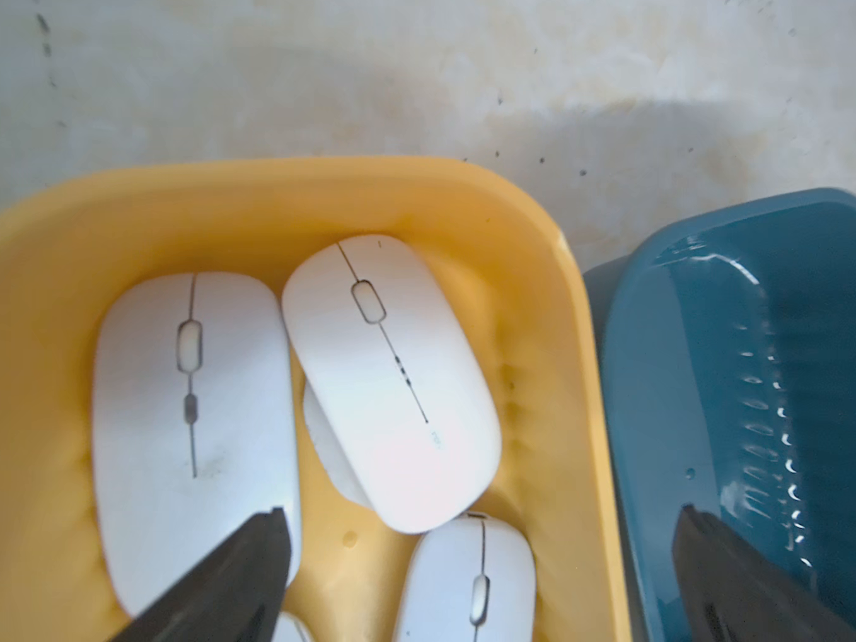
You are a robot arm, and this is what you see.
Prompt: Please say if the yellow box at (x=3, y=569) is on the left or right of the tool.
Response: left

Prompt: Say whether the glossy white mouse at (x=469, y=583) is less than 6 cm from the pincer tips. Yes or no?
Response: no

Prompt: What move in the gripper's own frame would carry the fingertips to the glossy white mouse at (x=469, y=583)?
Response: right by 0.1 cm, down by 7.5 cm and forward by 3.0 cm

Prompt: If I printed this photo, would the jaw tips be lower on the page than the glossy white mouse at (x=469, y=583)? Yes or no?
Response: no

